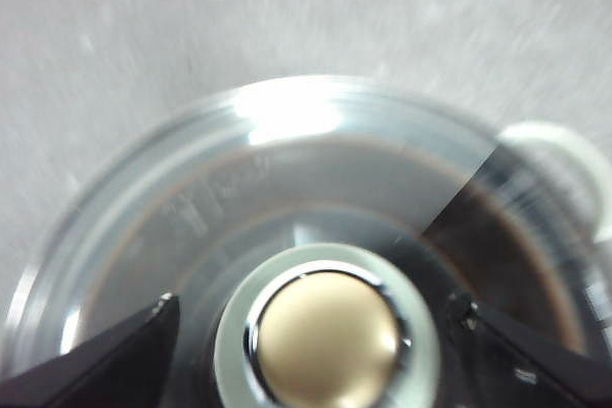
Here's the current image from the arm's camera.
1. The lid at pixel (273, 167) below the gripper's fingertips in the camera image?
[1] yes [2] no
[2]
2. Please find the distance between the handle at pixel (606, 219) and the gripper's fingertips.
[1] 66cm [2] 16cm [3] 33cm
[2]
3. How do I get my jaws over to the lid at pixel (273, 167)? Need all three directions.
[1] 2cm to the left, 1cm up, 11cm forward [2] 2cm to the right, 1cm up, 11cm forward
[1]
